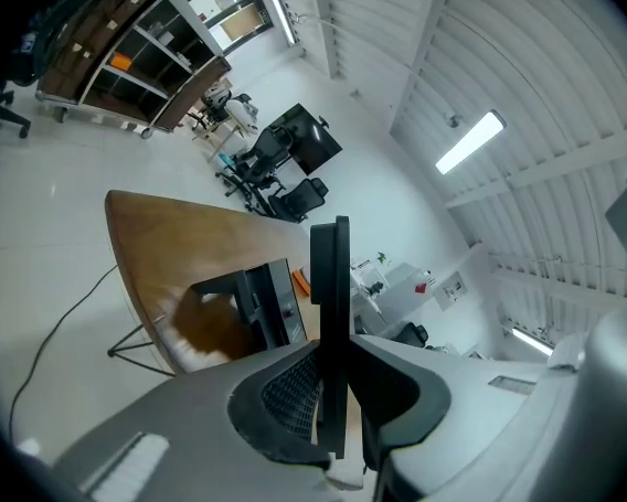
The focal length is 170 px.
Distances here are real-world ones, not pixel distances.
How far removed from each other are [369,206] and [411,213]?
0.664 meters

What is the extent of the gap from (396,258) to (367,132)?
210.1 centimetres

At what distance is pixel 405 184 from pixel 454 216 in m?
0.974

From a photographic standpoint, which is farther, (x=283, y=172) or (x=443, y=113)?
(x=283, y=172)

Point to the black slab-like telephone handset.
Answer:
[340, 295]

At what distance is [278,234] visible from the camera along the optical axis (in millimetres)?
604

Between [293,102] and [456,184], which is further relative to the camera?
[293,102]

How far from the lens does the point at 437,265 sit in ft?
7.274

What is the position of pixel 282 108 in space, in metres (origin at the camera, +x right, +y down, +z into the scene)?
(-0.619, -2.599, 2.472)

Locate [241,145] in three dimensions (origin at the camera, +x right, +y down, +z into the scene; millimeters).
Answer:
(-1312, -1870, 2555)

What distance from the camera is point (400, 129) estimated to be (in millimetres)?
2133

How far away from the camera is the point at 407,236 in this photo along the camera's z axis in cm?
228.4

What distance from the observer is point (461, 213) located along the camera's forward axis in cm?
207.7

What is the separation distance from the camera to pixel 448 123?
102.9 centimetres

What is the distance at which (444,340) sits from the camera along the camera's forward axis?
2087 mm

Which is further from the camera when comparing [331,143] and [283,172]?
[283,172]

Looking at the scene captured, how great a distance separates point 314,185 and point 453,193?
2.170 meters

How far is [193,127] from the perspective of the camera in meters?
1.905
